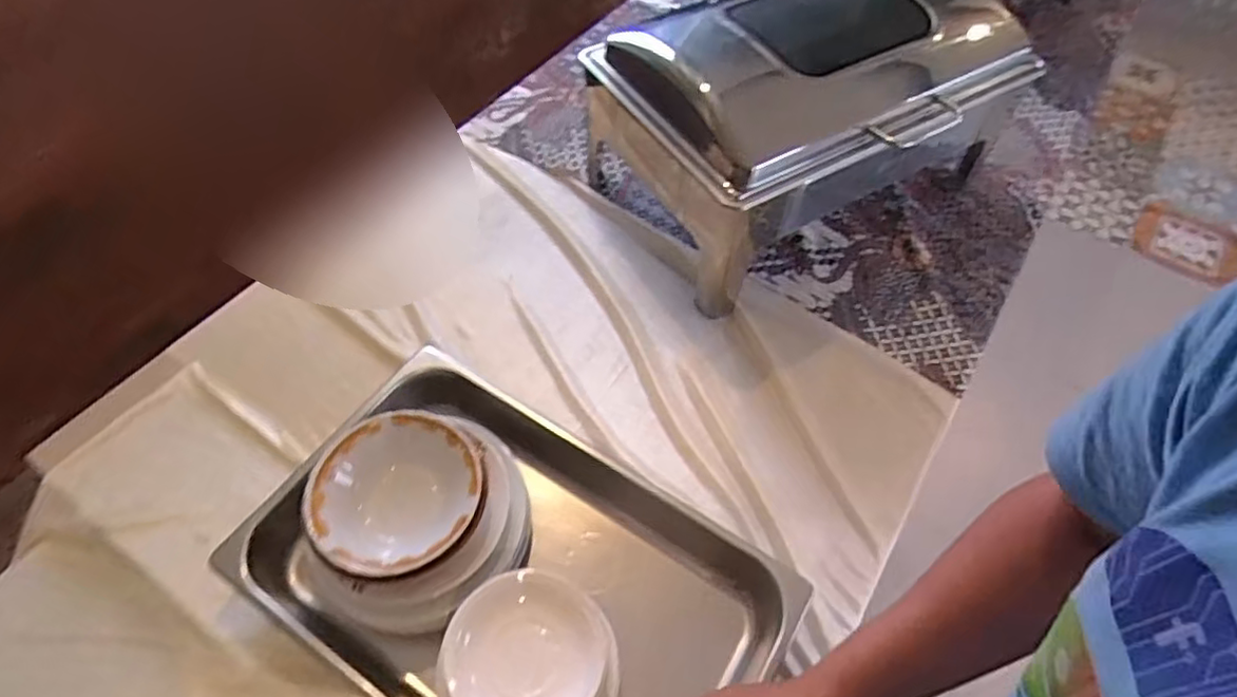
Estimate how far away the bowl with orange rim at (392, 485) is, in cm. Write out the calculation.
Edge pixels: (301, 499), (482, 498)
Actual span ≈ 18.4 cm
Span in the image = √((482 − 301)² + (499 − 498)²) = 181 px
Focal length ≈ 670 px
Distance = focal length × actual span ÷ span in the image = 670 × 18.4 ÷ 181 = 68.1 cm
